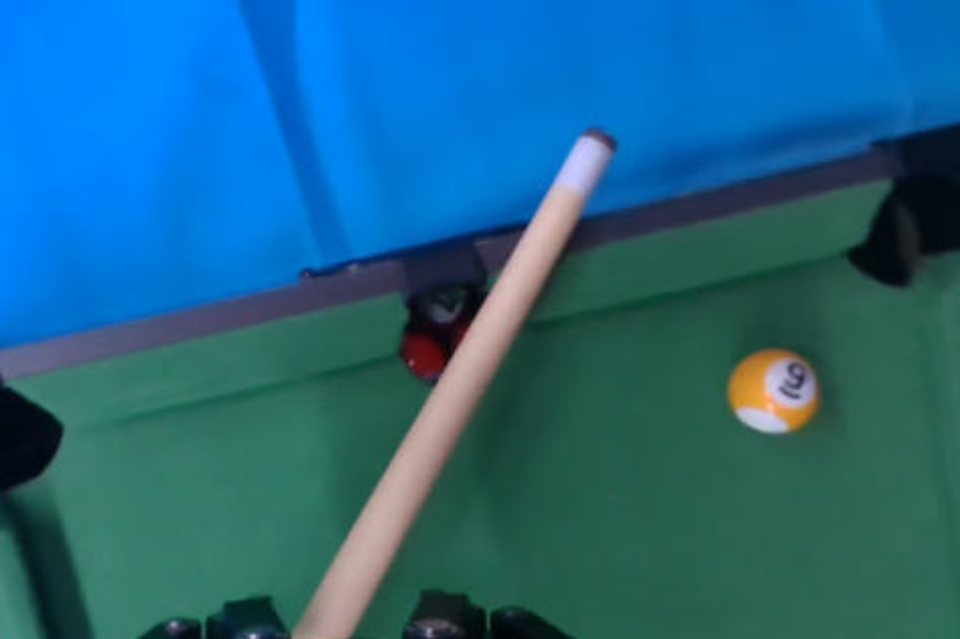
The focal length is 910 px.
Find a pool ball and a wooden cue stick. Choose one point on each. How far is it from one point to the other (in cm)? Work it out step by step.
Pool ball: pixel (774, 392), depth ≈ 27.2 cm
Wooden cue stick: pixel (459, 386), depth ≈ 26.5 cm
Gap in the image plane ≈ 9.3 cm
Depth gap = 27.2 - 26.5 = 0.7 cm
Total distance = sqrt(gap in the image plane^2 + depth gap^2) = sqrt(9.3^2 + 0.7^2) = 9.3 cm
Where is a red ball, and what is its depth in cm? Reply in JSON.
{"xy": [421, 356], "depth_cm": 31.4}
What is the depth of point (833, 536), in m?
0.30
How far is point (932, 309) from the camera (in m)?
0.29
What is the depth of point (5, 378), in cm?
27.1
